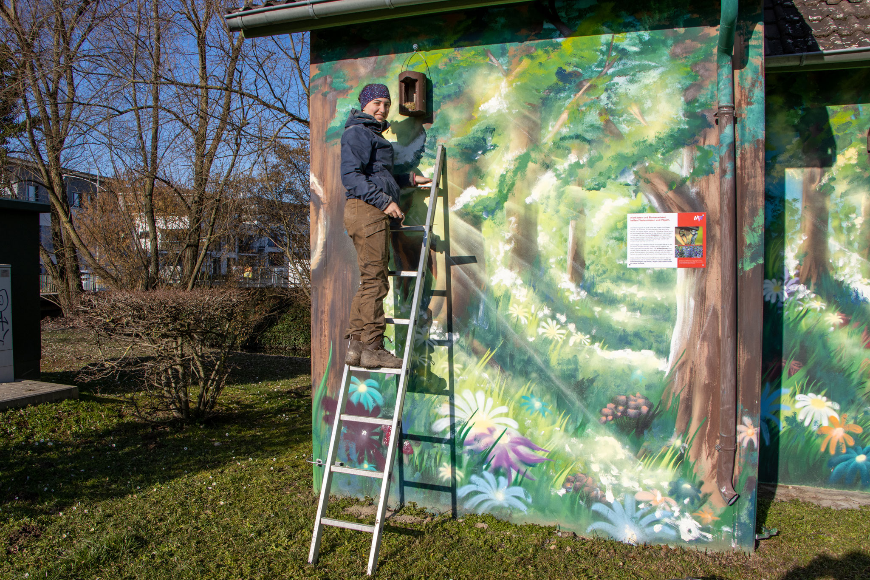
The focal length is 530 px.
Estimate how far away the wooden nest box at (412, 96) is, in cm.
406.6
